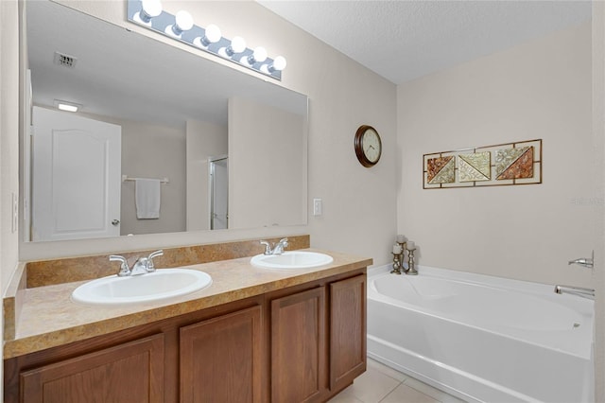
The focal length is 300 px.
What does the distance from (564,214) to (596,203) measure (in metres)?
2.09

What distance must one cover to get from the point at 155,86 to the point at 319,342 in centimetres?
160

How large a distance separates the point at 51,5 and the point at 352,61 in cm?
210

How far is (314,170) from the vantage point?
2.31 metres

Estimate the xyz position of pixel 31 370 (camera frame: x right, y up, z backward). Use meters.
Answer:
(-0.72, -0.45, -0.79)

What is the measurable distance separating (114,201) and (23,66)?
625 millimetres

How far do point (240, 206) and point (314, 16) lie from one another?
1.42 metres

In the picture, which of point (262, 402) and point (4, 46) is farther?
point (262, 402)

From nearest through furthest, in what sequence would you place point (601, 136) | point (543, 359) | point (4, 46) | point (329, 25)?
point (601, 136) → point (4, 46) → point (543, 359) → point (329, 25)

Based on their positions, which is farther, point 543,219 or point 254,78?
point 543,219

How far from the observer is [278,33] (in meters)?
2.08

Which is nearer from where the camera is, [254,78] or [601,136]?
[601,136]

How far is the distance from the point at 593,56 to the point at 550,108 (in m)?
2.13

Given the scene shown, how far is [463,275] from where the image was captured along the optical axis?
8.91ft

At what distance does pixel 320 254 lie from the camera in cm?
193

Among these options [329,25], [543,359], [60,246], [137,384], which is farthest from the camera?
[329,25]

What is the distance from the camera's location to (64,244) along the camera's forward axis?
4.14 ft

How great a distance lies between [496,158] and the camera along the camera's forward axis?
2.53 metres

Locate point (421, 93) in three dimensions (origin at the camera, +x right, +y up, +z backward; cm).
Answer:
(121, 111, -302)

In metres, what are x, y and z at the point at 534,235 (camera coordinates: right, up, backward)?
(1.84, -0.27, -2.35)

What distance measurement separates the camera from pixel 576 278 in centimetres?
216

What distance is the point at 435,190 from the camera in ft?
9.60

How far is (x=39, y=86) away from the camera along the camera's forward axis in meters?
1.24
